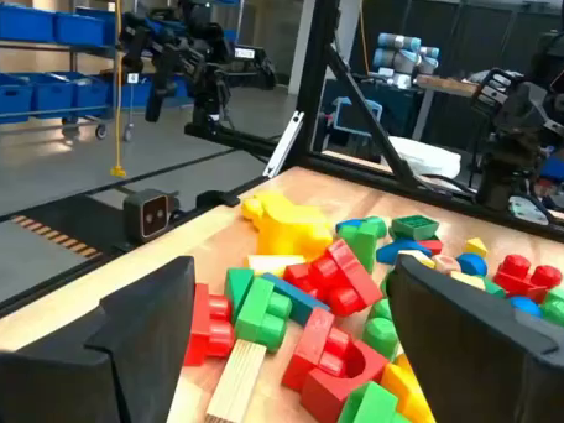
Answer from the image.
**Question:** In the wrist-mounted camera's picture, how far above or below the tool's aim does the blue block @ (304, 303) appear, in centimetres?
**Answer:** 15 cm down

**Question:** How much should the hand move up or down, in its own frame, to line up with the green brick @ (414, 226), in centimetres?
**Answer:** 15 cm down

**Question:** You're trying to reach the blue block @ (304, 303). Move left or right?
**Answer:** Right

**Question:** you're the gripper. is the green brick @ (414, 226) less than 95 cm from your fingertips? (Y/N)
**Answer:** Y

